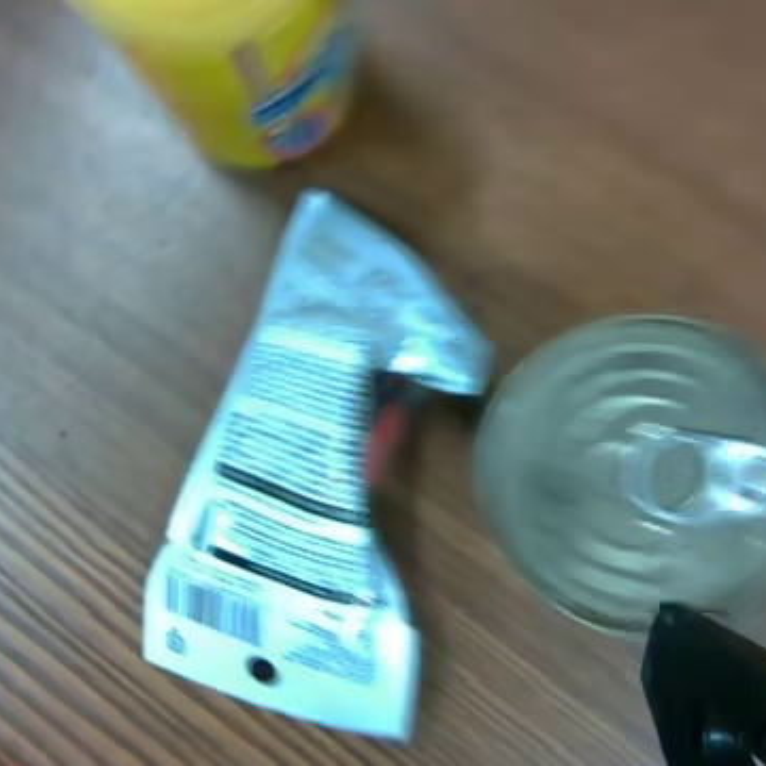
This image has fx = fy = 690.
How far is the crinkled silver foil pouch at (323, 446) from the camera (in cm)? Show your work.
True span: about 13.1 cm
Opposite edges: (269, 706), (370, 223)
Span in pixels = sqrt((370 - 269)^2 + (706 - 223)^2) = 493 px
Depth = focal length * true span / span in pixels = 690 * 13.1 / 493 = 18.3 cm
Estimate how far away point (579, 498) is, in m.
0.16
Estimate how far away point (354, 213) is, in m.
0.20
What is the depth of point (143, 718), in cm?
20.5
